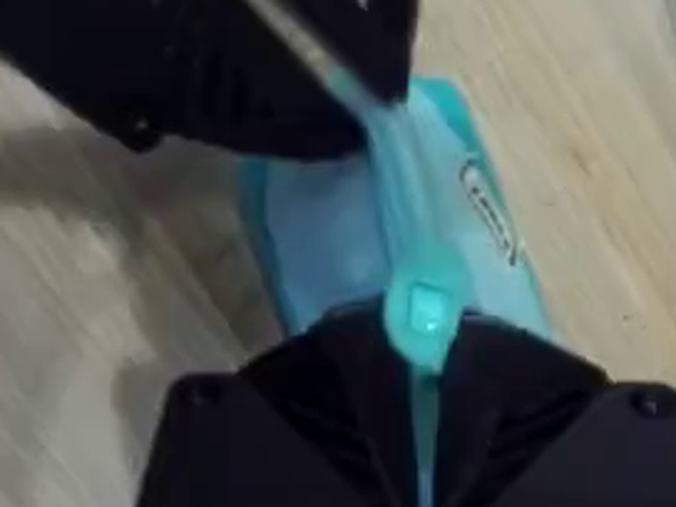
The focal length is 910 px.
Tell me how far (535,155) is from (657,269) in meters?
0.070

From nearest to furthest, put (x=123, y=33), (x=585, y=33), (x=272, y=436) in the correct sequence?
(x=272, y=436)
(x=123, y=33)
(x=585, y=33)

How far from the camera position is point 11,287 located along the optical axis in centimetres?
30.6

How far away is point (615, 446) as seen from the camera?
130 millimetres

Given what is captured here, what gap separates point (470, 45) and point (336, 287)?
14.0 cm

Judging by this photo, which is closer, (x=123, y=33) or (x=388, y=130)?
(x=123, y=33)

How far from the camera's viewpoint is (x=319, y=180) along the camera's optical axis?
0.232m

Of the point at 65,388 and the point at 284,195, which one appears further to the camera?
the point at 65,388

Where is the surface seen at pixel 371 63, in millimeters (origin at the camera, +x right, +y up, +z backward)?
(8, 44, -211)

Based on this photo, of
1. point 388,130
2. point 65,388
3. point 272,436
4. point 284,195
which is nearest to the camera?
point 272,436

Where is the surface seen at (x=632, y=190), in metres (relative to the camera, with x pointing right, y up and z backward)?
(0.117, 0.025, -0.352)

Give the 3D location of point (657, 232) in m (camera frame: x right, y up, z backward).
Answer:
(0.128, 0.009, -0.356)

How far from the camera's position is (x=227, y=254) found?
32.0cm

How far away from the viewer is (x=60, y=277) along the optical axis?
30.9 cm

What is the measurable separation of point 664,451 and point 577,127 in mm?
235

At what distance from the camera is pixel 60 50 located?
0.169m

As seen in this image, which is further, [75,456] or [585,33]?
[585,33]

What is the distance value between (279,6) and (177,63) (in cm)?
3.2

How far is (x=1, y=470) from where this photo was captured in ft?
1.013

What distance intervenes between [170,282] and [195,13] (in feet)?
0.492

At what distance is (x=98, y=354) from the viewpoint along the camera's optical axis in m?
0.313

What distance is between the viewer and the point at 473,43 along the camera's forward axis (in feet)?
1.098
